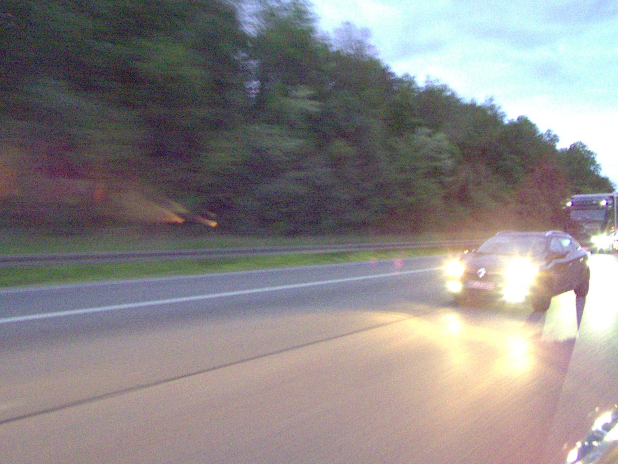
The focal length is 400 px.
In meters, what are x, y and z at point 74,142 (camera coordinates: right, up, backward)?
(-12.18, 4.45, -20.09)

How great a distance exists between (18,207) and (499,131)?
7133cm

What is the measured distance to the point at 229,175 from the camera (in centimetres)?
2673

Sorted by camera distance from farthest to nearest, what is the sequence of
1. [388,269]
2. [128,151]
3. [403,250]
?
[128,151] → [403,250] → [388,269]

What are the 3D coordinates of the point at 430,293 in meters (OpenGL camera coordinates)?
(2.88, -1.40, -9.83)

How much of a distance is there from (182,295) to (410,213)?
1296 inches

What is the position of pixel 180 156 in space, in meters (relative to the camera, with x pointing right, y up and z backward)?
(-8.88, 4.97, -27.12)

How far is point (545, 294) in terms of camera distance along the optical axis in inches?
308

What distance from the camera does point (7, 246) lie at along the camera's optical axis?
12.3 metres

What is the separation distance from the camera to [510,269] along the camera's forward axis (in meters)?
7.92

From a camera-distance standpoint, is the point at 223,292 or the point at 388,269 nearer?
the point at 223,292

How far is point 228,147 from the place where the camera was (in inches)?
1021

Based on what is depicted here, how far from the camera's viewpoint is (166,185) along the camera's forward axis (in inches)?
966

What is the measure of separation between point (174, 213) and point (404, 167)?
89.2 ft

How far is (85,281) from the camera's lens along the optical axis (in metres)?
10.9

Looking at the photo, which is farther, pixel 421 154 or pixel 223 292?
pixel 421 154

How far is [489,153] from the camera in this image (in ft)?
243

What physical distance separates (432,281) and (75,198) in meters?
15.7

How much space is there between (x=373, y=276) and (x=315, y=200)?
1961 centimetres

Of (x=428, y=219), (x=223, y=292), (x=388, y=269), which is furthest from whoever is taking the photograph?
(x=428, y=219)

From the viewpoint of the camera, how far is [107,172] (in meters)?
22.4

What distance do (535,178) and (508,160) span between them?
28.1 ft

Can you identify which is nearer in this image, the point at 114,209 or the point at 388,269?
the point at 388,269
